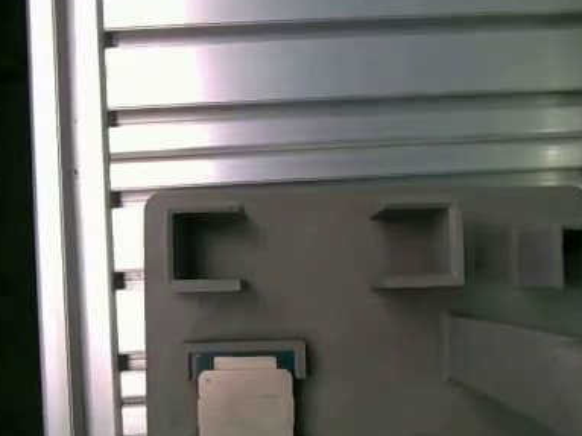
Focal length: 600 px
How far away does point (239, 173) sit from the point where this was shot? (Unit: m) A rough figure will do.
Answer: roughly 0.30 m
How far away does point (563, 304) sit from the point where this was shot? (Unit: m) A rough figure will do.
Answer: roughly 0.29 m
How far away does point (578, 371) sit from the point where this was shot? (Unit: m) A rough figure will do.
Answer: roughly 0.15 m
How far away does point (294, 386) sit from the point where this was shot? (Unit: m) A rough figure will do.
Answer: roughly 0.27 m
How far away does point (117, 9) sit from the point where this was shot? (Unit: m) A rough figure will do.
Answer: roughly 0.30 m
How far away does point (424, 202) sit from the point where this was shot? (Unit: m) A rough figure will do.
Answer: roughly 0.26 m
